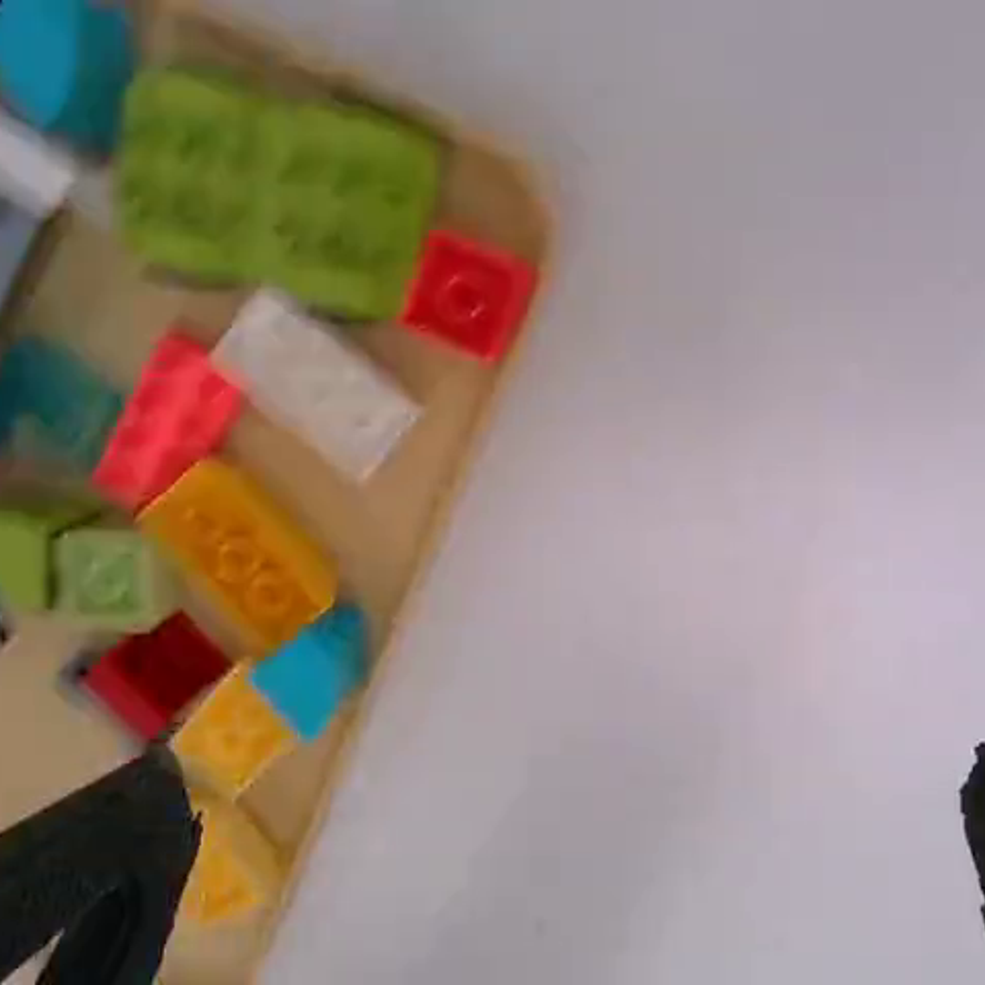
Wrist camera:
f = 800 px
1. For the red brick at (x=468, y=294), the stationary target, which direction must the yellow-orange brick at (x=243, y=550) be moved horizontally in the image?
right
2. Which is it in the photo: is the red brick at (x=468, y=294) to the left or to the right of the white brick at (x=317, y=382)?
right
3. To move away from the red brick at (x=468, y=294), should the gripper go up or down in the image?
down
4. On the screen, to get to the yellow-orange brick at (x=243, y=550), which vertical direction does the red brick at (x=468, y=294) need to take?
down
